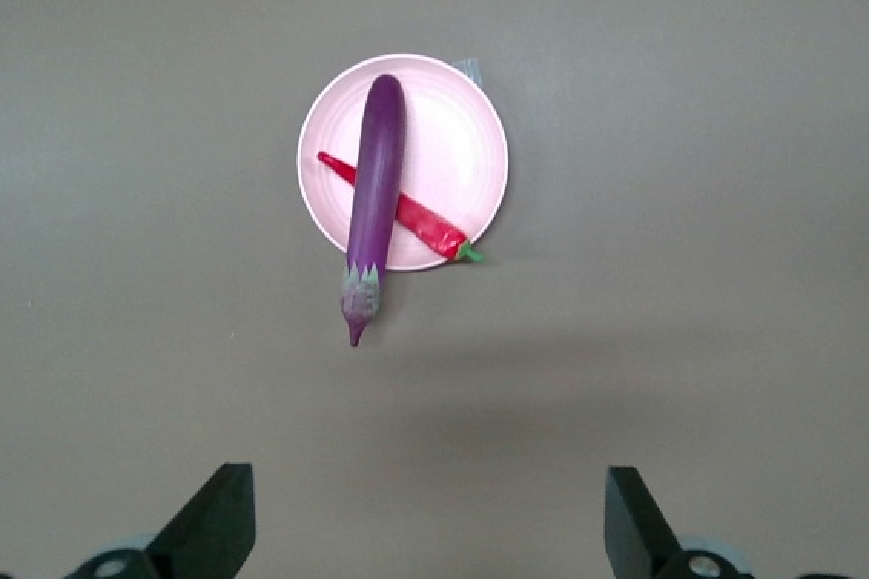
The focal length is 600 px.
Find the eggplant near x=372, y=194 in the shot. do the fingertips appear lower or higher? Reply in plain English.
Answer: The fingertips are lower in the shot.
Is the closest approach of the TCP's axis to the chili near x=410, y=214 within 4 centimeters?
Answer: No
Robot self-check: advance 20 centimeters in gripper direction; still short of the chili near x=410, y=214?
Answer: Yes
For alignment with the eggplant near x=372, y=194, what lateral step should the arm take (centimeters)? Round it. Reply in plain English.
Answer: Just about 8 centimeters to the left.
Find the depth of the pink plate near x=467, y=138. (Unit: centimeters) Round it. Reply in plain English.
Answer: I'd say 56 centimeters.
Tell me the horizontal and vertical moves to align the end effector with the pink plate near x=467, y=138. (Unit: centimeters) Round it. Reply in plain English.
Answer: 1 centimeter to the right and 13 centimeters up to line up with the pink plate near x=467, y=138.
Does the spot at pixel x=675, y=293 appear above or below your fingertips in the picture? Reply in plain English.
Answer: In the picture, the spot at pixel x=675, y=293 is above the fingertips.
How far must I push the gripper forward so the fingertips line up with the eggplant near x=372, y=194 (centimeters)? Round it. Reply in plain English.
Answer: The eggplant near x=372, y=194 is 36 centimeters ahead.
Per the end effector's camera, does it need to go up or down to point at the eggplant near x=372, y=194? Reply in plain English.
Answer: Up, in the image.
